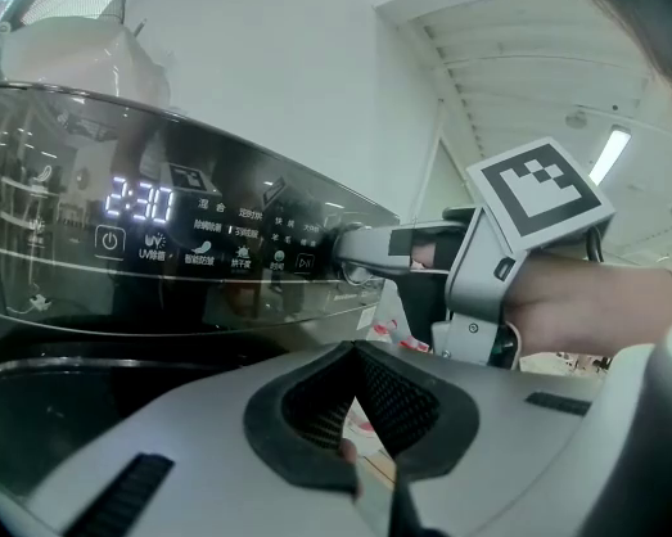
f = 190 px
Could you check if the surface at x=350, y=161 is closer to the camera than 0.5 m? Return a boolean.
false
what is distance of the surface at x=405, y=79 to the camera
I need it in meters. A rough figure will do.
I'd estimate 1.03 m.
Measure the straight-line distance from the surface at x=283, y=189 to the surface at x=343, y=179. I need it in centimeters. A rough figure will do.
Estimated: 106 cm.
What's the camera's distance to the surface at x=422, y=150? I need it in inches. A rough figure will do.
I'd estimate 58 in.
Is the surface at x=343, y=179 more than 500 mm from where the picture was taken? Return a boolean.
true
